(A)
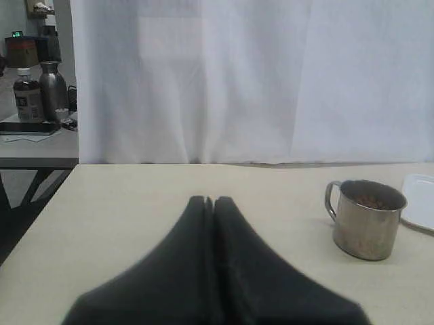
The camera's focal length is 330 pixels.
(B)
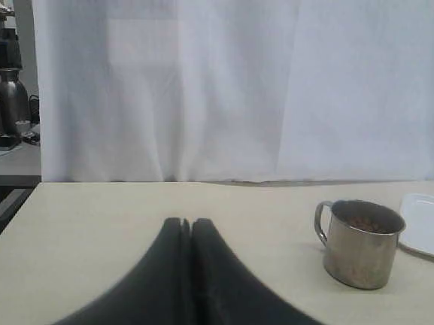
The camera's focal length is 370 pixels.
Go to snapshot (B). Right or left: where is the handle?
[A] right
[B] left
A
